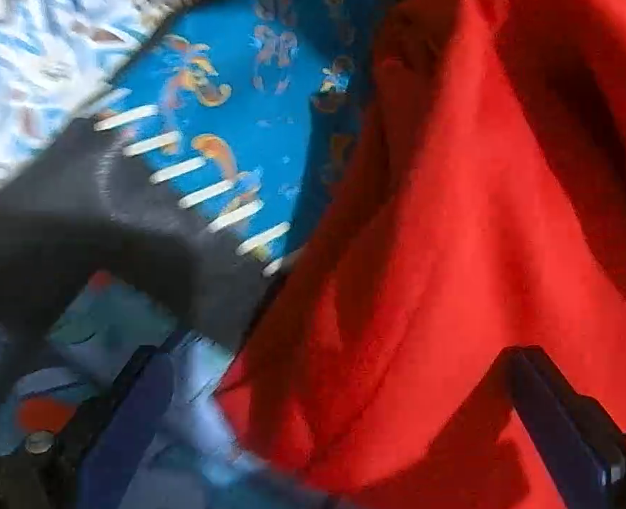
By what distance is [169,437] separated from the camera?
4.09 inches

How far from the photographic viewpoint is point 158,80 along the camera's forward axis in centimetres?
10.7

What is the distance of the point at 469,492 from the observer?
0.099 metres

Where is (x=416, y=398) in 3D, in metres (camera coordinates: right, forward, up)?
(0.024, 0.099, -0.035)

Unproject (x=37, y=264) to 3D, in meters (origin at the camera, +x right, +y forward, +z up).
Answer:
(-0.070, 0.095, -0.003)

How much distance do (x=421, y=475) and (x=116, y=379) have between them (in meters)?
0.077

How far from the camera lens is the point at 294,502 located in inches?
4.35

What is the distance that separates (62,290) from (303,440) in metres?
0.071

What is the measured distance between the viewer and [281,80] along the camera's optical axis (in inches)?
4.95

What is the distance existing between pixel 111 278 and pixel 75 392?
1.23 inches

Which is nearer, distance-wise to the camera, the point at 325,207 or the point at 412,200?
the point at 412,200

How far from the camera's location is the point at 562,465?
0.076 m

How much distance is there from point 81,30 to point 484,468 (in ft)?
0.539

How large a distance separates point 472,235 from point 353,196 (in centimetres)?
3.7

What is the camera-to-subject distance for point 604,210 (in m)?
0.106

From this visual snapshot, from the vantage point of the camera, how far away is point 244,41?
120 millimetres

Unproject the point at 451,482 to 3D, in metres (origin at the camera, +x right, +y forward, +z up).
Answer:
(0.035, 0.100, -0.060)

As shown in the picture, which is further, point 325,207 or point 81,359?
point 325,207

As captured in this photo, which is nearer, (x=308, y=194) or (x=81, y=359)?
(x=81, y=359)

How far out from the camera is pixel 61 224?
0.098 meters

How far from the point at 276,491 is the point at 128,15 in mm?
143
